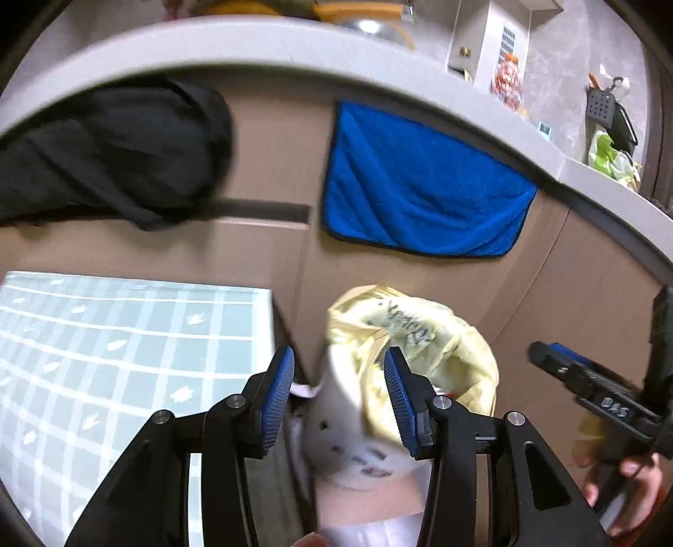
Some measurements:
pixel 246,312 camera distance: 0.29 meters
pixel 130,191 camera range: 0.22 meters
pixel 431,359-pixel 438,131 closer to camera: Pixel 438,131
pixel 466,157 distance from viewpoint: 0.28 meters
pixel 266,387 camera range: 0.08 meters
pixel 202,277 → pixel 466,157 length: 0.39 meters
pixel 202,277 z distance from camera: 0.32 meters
